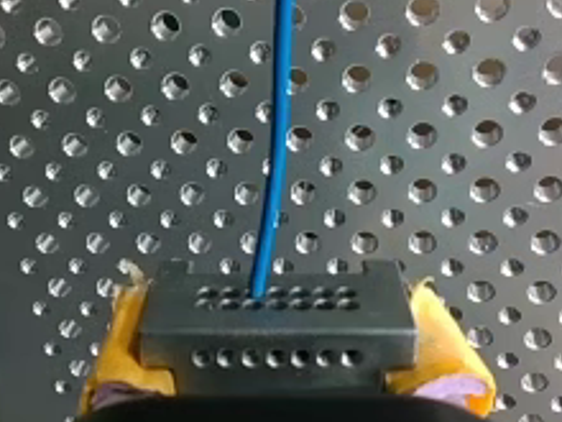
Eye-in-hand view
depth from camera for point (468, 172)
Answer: From the look of it, point (468, 172) is 255 millimetres from the camera.
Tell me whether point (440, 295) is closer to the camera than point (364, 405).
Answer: no
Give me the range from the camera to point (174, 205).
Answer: The range from the camera to point (174, 205) is 275 millimetres.
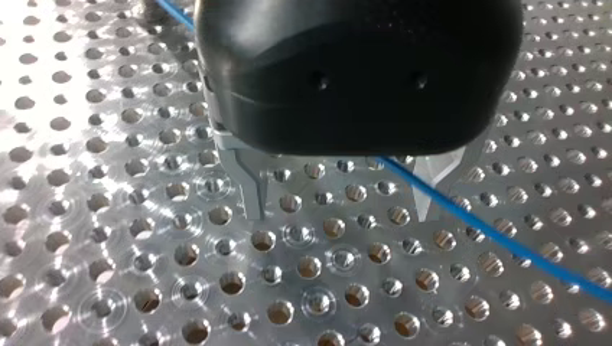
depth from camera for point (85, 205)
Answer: From the look of it, point (85, 205) is 166 millimetres from the camera.
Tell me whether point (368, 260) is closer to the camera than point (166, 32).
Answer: yes
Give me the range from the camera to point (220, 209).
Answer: The range from the camera to point (220, 209) is 173 millimetres.
